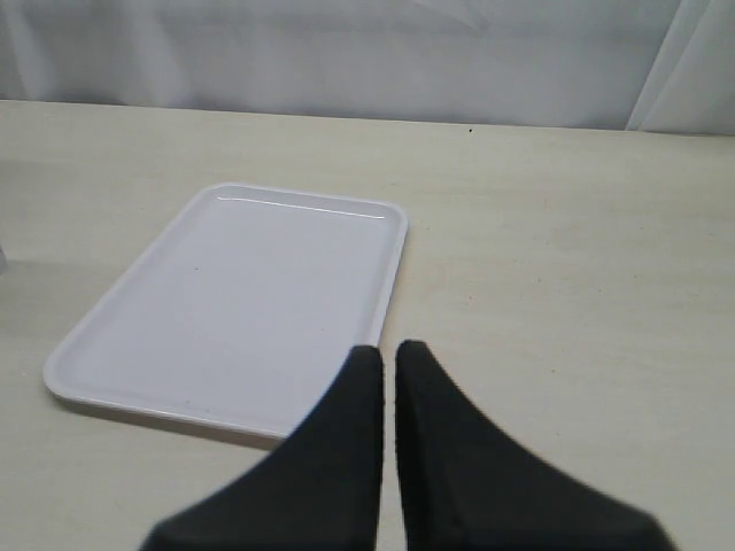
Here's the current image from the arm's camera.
Question: Point [120, 347] is how far from the camera in millimetres? Digits only.
Answer: 374

Question: The tray located at [242, 299] is how far from the camera in millimetres? Digits only.
Answer: 417

Question: Point [98, 445] is how far from the camera in millimetres? Digits only.
Answer: 315

